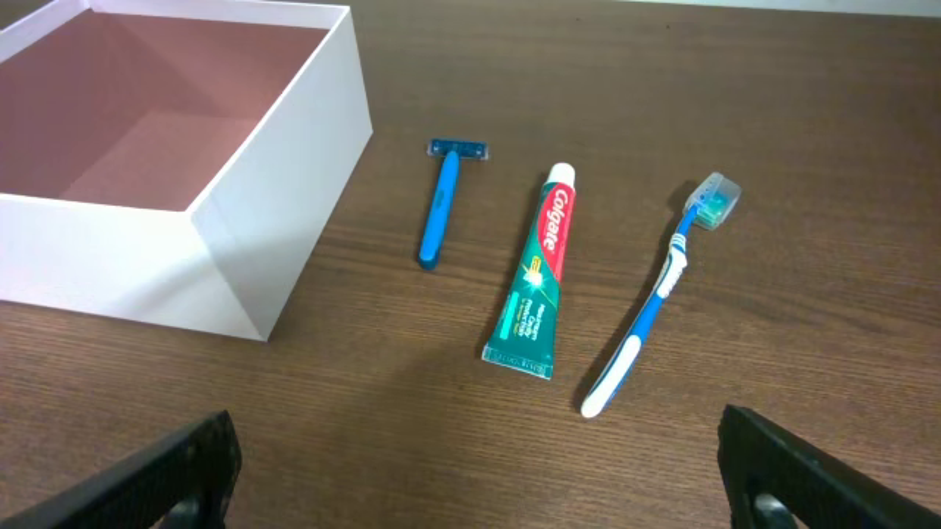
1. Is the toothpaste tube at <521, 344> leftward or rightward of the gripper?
right
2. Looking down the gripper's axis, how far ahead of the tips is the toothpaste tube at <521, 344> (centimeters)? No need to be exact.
about 13 cm
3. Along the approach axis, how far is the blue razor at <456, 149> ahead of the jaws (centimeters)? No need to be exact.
about 27 cm
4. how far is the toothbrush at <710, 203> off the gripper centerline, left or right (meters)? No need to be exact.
right by 0.15 m
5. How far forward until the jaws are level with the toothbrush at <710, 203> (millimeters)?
about 212 mm
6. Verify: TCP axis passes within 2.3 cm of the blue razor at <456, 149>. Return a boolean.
true
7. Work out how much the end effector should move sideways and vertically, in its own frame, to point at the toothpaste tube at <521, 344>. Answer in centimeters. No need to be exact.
right by 3 cm, then down by 6 cm
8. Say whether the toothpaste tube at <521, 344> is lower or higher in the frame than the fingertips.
higher
